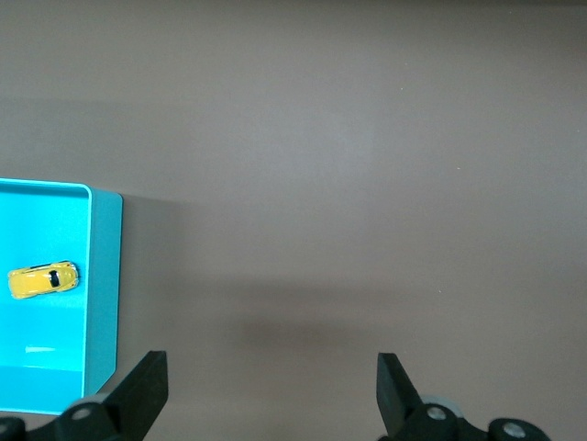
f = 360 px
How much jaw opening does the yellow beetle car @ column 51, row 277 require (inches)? 1.7 inches
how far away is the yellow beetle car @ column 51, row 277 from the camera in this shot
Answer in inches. 21.3 inches
